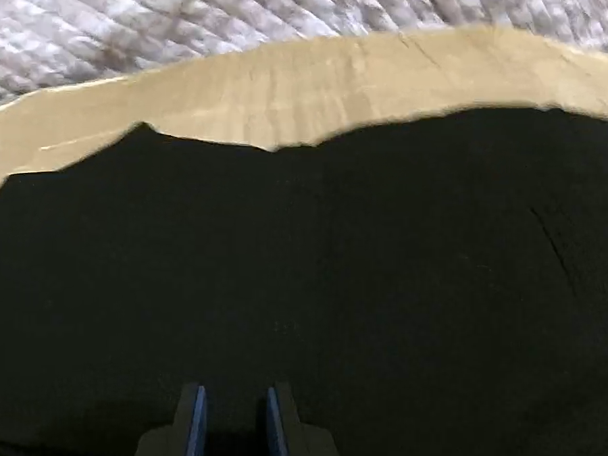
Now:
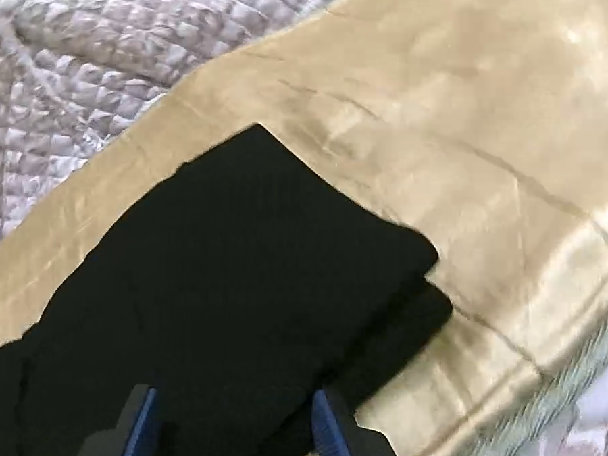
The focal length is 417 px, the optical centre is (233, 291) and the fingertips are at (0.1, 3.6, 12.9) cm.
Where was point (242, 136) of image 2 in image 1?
[605, 124]
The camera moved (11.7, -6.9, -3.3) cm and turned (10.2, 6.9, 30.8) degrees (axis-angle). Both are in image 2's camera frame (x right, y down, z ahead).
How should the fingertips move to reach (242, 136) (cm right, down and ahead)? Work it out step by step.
Match in image 1: (605, 124)
Lens distortion: too large to triangulate
Depth ≈ 22.6 cm
Right of the camera ≈ 0.6 cm
Down from the camera ≈ -8.8 cm
From the fingertips = (right, down, depth) - fingertips = (0.6, -8.8, 22.6) - (0.1, 3.6, 12.9) = (0.5, -12.4, 9.7) cm
If I closed now, would that point be between the fingertips? no
